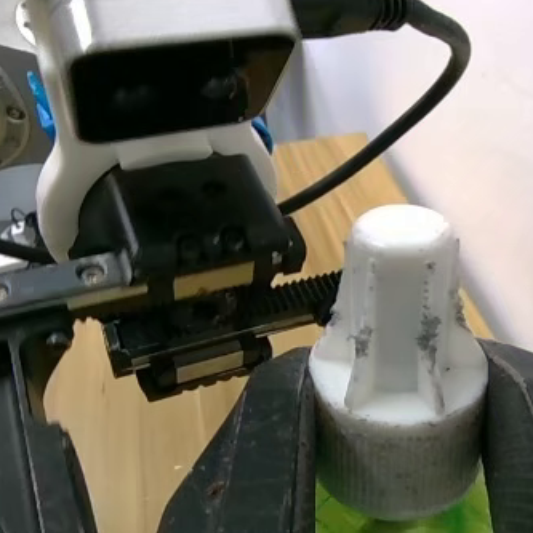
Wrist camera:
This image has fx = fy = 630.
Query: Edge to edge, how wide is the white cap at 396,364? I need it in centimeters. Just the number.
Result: 2.5
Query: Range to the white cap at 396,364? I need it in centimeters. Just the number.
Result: 8.2
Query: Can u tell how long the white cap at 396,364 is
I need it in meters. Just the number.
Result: 0.044
